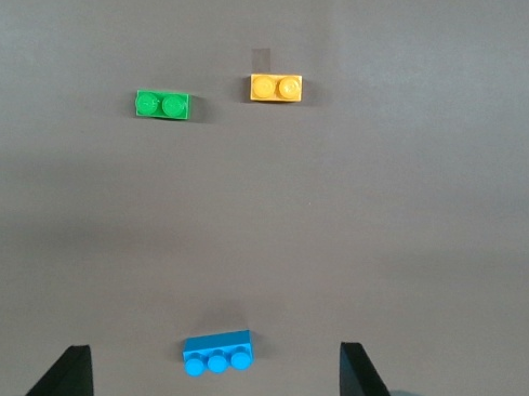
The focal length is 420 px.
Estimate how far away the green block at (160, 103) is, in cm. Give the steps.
Actual size ≈ 6.3 cm
Opposite edges: (135, 102), (188, 106)
Size in the image = √((188 - 135)² + (106 - 102)²) = 53 px
Depth = focal length × actual size / size in the image = 420 × 6.3 / 53 = 49.9 cm
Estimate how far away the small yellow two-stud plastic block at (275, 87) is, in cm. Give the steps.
Actual size ≈ 6.0 cm
Opposite edges: (251, 87), (301, 87)
Size in the image = 301 - 251 = 50 px
Depth = focal length × actual size / size in the image = 420 × 6.0 / 50 = 50.4 cm
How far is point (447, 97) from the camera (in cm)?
55.4
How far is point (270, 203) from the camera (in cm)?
57.6
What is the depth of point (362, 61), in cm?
54.3
